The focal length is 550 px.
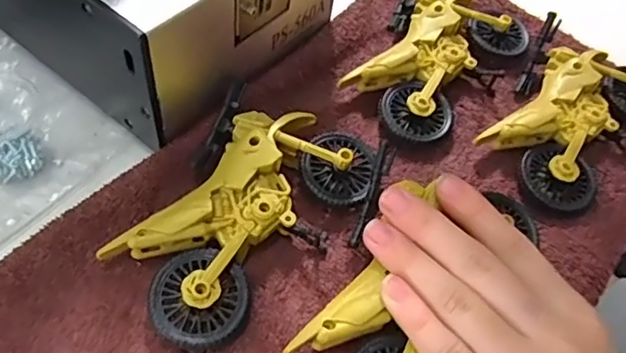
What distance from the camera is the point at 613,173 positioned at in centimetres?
27.8

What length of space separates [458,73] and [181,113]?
0.495ft

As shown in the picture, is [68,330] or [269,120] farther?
[269,120]

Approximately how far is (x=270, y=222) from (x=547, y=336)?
0.372ft

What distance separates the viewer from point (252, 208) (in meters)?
0.23

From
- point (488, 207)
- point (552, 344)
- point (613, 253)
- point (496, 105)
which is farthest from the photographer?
point (496, 105)

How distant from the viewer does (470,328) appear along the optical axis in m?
0.20

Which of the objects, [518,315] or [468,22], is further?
[468,22]

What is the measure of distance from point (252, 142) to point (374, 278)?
7.8 centimetres

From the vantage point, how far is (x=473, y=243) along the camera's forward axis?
0.701 feet

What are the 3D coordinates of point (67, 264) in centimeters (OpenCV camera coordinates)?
(-9.7, 3.4, 21.9)

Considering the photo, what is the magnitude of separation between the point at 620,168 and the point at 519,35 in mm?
95

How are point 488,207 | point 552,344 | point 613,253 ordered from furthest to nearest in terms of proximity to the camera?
point 613,253
point 488,207
point 552,344

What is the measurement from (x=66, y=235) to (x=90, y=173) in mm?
36

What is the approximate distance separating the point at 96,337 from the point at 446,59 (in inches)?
8.40

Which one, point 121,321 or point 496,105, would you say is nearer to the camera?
point 121,321

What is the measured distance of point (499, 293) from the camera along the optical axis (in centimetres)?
20.3

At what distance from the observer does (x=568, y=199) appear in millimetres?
261

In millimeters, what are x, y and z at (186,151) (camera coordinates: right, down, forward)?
(-57, -11, 248)

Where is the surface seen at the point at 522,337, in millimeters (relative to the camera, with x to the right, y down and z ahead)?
(76, 58, 197)

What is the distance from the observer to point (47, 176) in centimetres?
24.8

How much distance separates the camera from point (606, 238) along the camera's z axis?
25.6cm

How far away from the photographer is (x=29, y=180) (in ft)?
0.81
